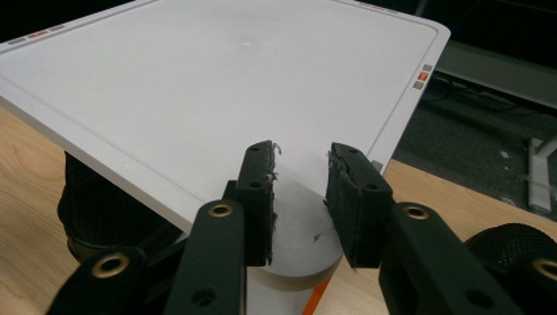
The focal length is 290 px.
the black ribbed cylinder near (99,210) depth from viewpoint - 20.4 centimetres
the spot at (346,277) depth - 26.1 centimetres
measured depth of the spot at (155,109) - 14.1 centimetres
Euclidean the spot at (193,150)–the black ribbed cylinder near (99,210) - 13.6 centimetres
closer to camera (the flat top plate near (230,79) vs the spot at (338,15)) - the flat top plate near (230,79)
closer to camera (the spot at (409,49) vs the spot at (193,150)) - the spot at (193,150)
